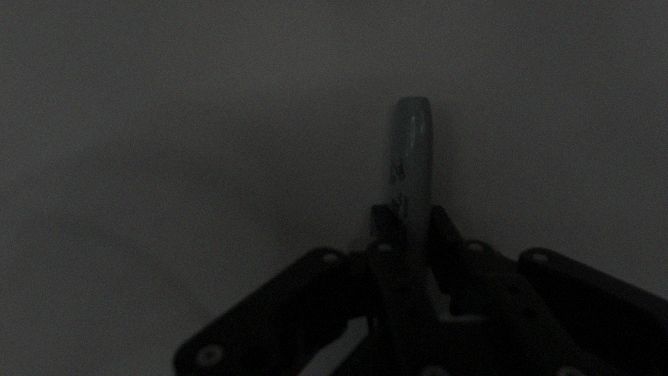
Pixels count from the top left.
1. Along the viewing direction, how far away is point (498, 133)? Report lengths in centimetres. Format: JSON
{"value_cm": 17.1}
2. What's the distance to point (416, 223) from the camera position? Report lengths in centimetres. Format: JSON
{"value_cm": 15.6}
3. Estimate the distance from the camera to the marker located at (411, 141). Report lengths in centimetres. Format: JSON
{"value_cm": 15.4}
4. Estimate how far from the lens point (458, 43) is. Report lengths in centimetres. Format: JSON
{"value_cm": 16.2}
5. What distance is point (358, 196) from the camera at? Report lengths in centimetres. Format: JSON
{"value_cm": 17.2}
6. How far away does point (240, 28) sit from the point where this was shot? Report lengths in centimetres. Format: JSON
{"value_cm": 15.5}
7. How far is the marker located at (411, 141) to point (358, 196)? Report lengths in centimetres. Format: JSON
{"value_cm": 3.5}
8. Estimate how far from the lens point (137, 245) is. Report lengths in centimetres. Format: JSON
{"value_cm": 17.0}
